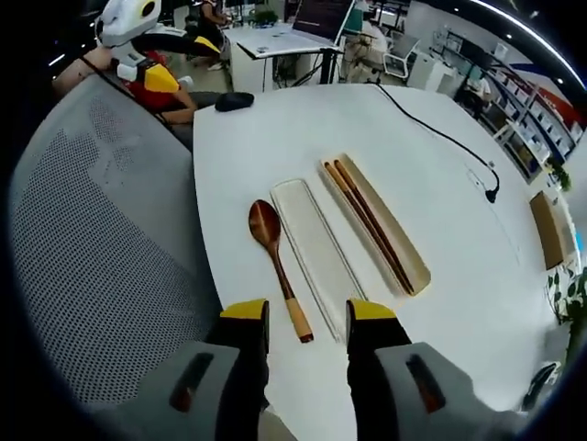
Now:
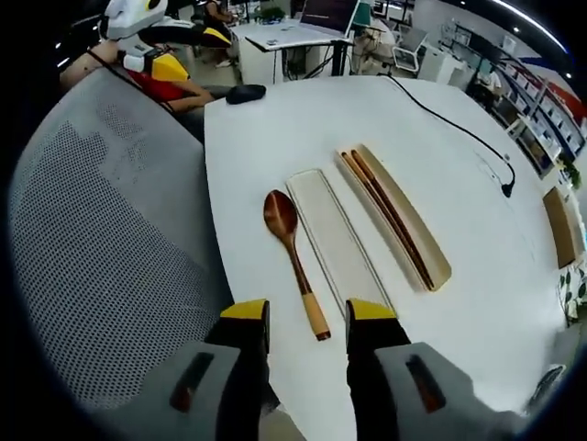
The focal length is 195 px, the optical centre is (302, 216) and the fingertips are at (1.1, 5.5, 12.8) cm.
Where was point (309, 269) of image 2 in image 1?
[291, 275]
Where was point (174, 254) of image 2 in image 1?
[163, 258]
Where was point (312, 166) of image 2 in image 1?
[296, 176]
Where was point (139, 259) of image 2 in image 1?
[130, 263]
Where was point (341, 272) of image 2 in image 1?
[322, 278]
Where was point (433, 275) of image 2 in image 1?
[412, 280]
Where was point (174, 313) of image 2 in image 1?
[162, 318]
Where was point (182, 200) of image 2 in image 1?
[170, 207]
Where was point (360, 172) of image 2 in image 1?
[342, 181]
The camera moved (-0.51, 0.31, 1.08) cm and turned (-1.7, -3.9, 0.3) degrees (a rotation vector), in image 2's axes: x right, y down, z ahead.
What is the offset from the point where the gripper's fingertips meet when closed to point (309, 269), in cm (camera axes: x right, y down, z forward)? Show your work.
Same point in image 1: (291, 275)
Lens distortion: small
With the camera's turn undone = (291, 275) rotated by (1.7, 3.9, -0.3) degrees = (305, 269)
Shift in x = 305 − 309 = -4 px, too small to triangulate
Depth by eye ≈ 21.6 cm
Right of the camera ≈ 0.8 cm
Down from the camera ≈ 6.1 cm
From the fingertips = (right, down, depth) − fingertips = (0.8, 6.1, 21.6) − (1.1, 5.5, 12.8) = (-0.3, 0.6, 8.8) cm
Between the fingers? no
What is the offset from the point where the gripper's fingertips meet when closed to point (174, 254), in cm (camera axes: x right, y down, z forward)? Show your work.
Same point in image 1: (163, 258)
Lens distortion: too large to triangulate
Depth by eye ≈ 18.5 cm
Right of the camera ≈ -14.6 cm
Down from the camera ≈ 4.3 cm
From the fingertips = (right, down, depth) − fingertips = (-14.6, 4.3, 18.5) − (1.1, 5.5, 12.8) = (-15.7, -1.2, 5.7) cm
Between the fingers? no
